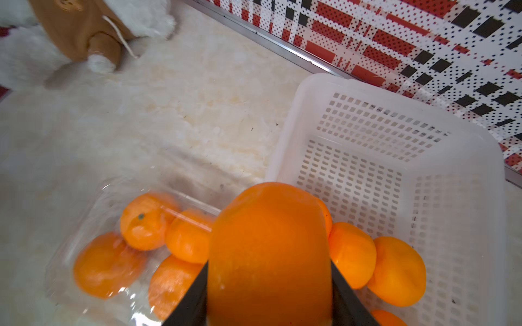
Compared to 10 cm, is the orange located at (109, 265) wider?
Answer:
no
